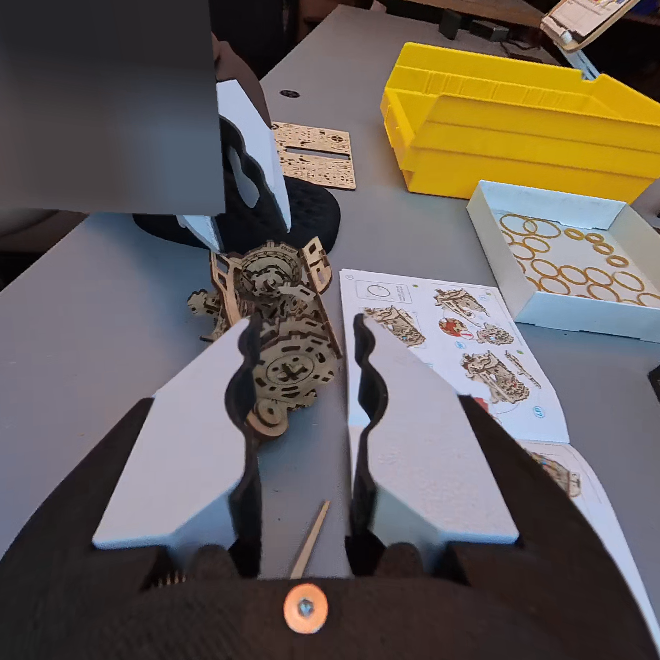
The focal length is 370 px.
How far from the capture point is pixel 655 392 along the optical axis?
28.3cm

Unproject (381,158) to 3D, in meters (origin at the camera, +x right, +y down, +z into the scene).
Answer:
(0.064, -0.222, 0.507)

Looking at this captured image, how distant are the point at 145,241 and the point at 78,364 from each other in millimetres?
134

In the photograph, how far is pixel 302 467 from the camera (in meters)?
0.200

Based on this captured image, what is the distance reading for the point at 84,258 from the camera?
0.937 feet

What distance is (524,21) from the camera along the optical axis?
1428mm

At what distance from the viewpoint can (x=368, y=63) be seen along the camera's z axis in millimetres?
863

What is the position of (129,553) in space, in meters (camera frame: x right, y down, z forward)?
(-0.033, 0.037, 0.057)

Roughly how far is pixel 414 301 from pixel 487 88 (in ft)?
1.353

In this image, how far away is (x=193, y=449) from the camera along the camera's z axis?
7.6 cm

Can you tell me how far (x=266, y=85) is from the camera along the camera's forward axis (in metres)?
0.657

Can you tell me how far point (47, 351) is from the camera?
0.223 meters

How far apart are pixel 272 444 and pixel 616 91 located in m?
0.629

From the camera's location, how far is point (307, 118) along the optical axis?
571 millimetres

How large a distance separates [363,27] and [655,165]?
104.1cm

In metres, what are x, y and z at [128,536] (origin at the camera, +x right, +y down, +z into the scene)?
(-0.035, 0.035, 0.059)

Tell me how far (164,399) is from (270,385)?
0.095 meters

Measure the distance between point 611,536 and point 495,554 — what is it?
0.629 feet
